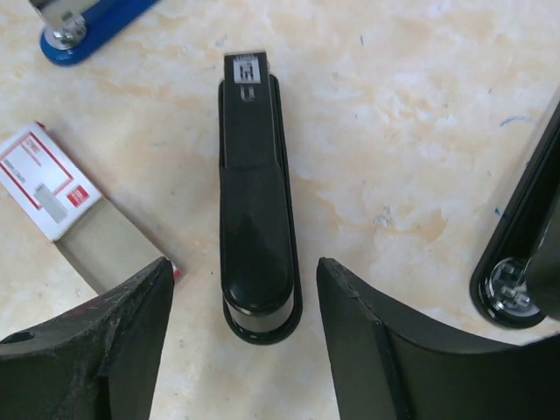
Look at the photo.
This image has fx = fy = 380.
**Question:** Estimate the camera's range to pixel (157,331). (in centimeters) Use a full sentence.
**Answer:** Along the camera's viewing axis, pixel (157,331) is 12.1 cm out.

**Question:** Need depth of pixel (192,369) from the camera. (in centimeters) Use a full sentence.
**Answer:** Seen from the camera, pixel (192,369) lies at a depth of 19.3 cm.

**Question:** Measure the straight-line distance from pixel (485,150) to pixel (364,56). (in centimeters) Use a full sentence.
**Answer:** The Euclidean distance from pixel (485,150) to pixel (364,56) measures 9.2 cm.

